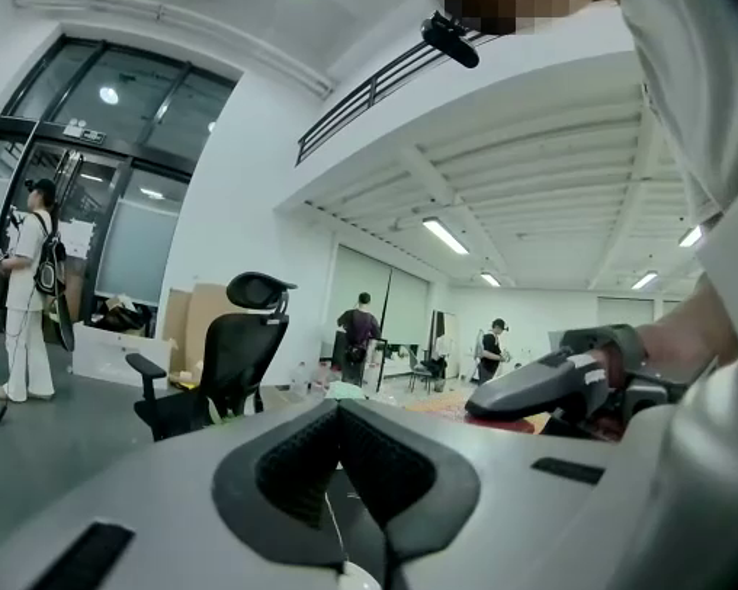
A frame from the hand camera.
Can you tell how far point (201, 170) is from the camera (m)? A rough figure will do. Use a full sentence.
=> Point (201, 170) is at a depth of 2.0 metres.
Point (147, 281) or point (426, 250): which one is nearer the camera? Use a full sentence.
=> Of point (147, 281) and point (426, 250), the camera is closer to point (147, 281).
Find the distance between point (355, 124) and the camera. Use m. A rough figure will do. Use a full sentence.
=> From the viewpoint of this photo, point (355, 124) is 1.7 metres away.
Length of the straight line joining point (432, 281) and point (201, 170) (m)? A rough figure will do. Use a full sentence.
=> The direct distance between point (432, 281) and point (201, 170) works out to 5.4 metres.
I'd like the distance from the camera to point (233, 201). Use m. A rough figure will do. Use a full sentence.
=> From the lens, point (233, 201) is about 2.4 metres away.
